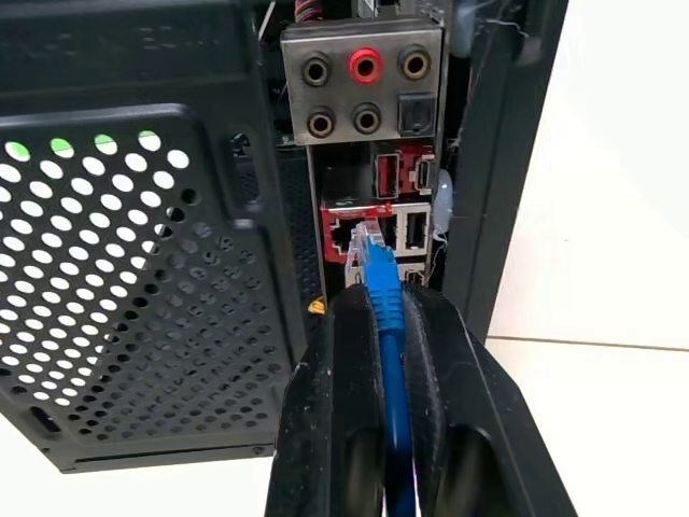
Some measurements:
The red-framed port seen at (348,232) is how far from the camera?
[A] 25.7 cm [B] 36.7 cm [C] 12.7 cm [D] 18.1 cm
[C]
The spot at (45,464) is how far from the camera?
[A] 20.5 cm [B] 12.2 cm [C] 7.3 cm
[A]
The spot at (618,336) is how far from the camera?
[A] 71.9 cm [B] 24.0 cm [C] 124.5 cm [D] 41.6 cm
[B]
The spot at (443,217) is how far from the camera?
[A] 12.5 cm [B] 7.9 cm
[A]
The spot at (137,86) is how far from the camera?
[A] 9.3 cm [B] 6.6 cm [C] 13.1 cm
[A]
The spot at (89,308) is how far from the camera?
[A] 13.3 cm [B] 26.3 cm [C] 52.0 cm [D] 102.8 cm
[A]
